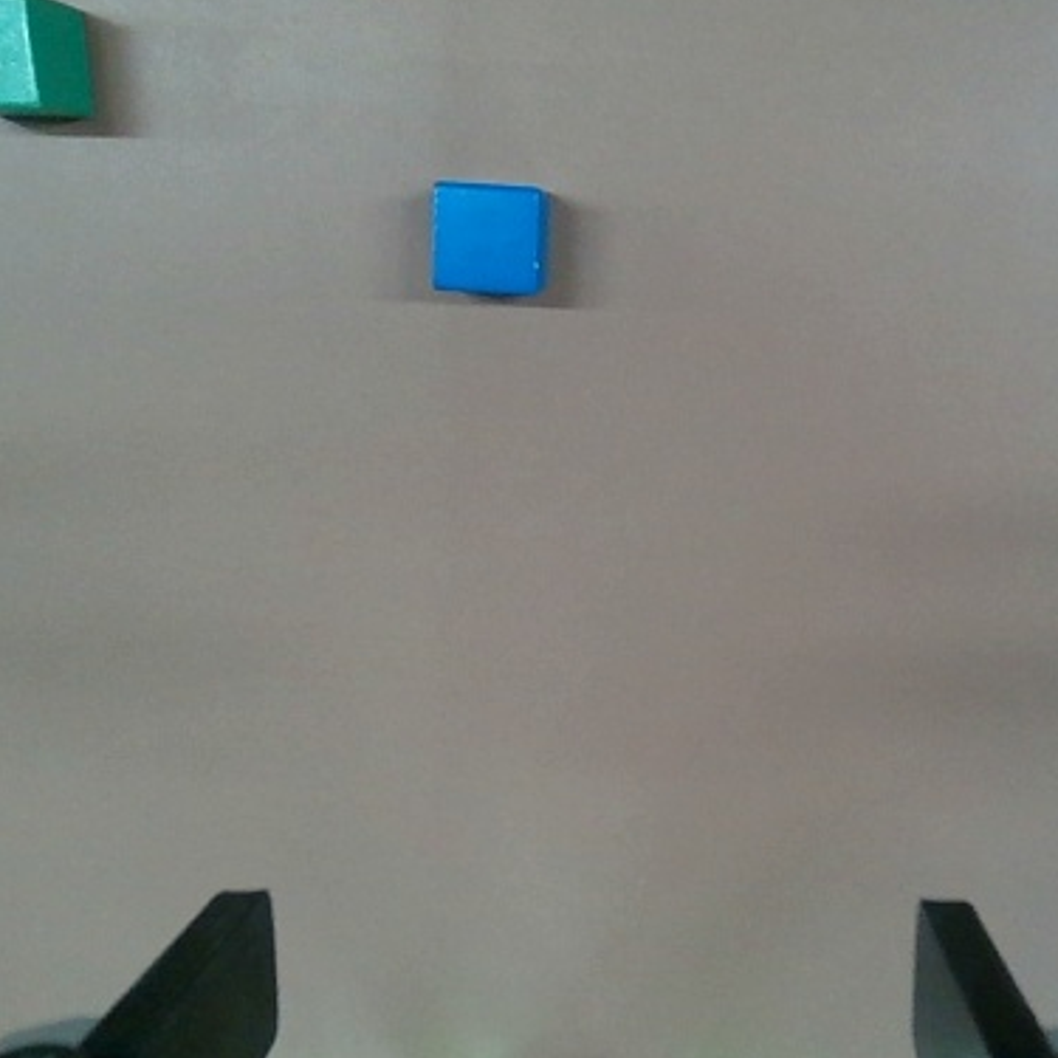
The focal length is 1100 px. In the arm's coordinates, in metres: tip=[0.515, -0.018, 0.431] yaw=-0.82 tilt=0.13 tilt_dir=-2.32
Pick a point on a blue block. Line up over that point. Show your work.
Blue block: pixel (492, 227)
Where the gripper would land: (642, 441)
Gap right in the image ~ -0.066 m
Gap up in the image ~ 0.111 m
Image right, in the arm's axes = (cos(yaw), sin(yaw)) = (cos(-0.82), sin(-0.82)) = (0.682, -0.731)
Image up, in the arm's axes = (-sin(yaw), cos(yaw)) = (0.731, 0.682)
Move = gap right * image right + gap up * image up = -0.066 * (0.682, -0.731) + 0.111 * (0.731, 0.682) = (0.036, 0.124) m
Target = tip + move = (0.515, -0.018) + (0.036, 0.124) = (0.551, 0.106) m
Distance to move = sqrt(0.036**2 + 0.124**2) = 0.129 m
Lined up before the move (within 0.02 m)? 0.129 >= 0.02, so no
